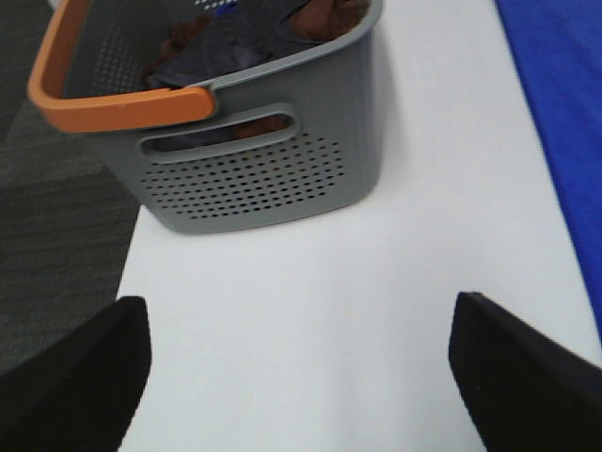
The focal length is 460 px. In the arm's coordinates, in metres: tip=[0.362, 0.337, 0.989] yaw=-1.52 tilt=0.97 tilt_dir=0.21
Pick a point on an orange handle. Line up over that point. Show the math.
Orange handle: pixel (103, 103)
Where the gripper would land: (370, 448)
Error right in the image ≈ -0.147 m
Error up in the image ≈ 0.186 m
Image right, in the arm's axes = (cos(yaw), sin(yaw)) = (cos(-1.52), sin(-1.52)) = (0.051, -0.999)
Image up, in the arm's axes = (-sin(yaw), cos(yaw)) = (0.999, 0.051)
Move = error right × image right + error up × image up = -0.147 × (0.051, -0.999) + 0.186 × (0.999, 0.051) = (0.178, 0.156) m
Target = tip + move = (0.362, 0.337) + (0.178, 0.156) = (0.540, 0.493) m
Length of the move = √(0.178² + 0.156²) = 0.237 m
Lined up before moving (within 0.02 m)? 0.237 ≥ 0.02, so no
